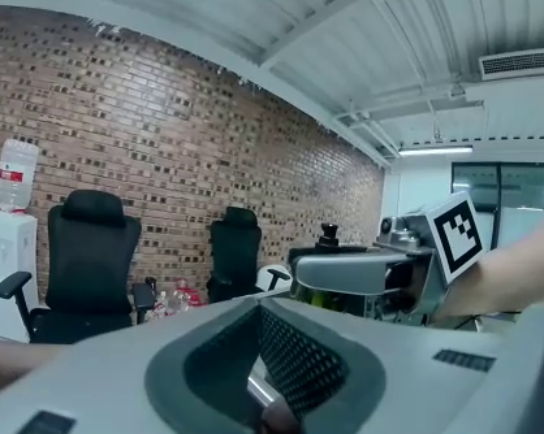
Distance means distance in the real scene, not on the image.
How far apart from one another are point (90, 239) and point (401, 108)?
508.0 cm

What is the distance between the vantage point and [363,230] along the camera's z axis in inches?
206.70

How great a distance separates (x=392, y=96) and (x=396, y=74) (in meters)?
0.506

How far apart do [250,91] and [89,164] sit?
7.901 ft

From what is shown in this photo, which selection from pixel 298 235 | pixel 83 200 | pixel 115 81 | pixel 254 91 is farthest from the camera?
pixel 298 235

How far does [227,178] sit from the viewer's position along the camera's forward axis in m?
2.619

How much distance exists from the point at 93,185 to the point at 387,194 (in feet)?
21.152

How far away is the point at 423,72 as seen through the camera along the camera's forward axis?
227.5 centimetres

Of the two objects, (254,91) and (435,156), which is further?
(435,156)

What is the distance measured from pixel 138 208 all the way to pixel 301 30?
3.114 meters

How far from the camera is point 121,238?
49.65 inches

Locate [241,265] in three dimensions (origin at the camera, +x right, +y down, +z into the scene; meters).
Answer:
(-0.401, 0.651, 2.579)

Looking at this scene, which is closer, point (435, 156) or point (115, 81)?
point (115, 81)

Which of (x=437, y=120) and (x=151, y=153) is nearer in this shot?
(x=151, y=153)

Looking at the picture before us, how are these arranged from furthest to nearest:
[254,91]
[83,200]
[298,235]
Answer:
[298,235], [254,91], [83,200]

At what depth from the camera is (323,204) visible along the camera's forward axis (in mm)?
3997

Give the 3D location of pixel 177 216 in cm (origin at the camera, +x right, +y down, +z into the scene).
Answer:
(-115.3, 0.7, 227.2)

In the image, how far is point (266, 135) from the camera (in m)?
2.934

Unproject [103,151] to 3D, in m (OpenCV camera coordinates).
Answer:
(-1.829, -0.671, 1.656)

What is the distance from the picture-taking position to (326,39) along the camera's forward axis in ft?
6.998

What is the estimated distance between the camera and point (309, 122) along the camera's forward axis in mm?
3492

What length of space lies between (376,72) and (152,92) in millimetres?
3439

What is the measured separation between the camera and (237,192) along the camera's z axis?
108.48 inches
